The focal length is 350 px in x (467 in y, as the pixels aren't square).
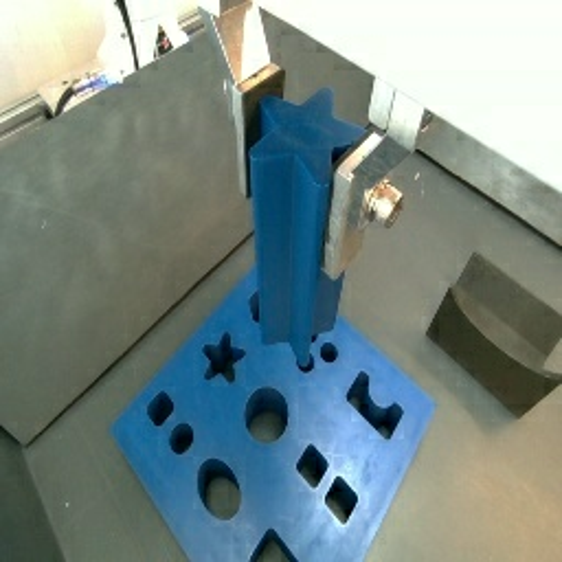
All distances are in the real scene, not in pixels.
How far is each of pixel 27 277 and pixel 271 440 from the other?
0.292m

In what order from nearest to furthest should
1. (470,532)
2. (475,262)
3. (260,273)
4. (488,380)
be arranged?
(260,273) → (470,532) → (488,380) → (475,262)

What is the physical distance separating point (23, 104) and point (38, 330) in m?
0.475

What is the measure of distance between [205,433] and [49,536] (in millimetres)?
168

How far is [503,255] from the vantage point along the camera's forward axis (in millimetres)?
503

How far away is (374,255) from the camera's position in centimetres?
50.4

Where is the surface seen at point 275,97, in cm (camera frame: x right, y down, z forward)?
(0.0, -5.6, 13.7)

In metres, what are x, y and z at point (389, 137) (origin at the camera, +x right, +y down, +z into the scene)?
(0.035, -0.033, 0.104)

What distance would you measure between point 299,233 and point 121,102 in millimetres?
367

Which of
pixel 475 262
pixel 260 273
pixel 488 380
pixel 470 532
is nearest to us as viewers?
pixel 260 273

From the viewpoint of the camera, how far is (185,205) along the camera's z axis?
46.0 centimetres

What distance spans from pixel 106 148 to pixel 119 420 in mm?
235

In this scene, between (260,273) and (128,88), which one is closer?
(260,273)

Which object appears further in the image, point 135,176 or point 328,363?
point 135,176

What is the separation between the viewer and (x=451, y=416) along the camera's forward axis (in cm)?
39.0

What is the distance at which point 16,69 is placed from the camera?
2.151 ft

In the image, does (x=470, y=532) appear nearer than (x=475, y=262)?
Yes

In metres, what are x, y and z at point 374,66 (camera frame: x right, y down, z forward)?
(0.024, -0.039, 0.082)

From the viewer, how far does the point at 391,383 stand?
1.167 ft

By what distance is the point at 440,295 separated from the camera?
47.0 centimetres

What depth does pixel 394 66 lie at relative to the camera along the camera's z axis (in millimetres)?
76

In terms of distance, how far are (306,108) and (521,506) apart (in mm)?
390

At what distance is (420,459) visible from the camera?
0.368m
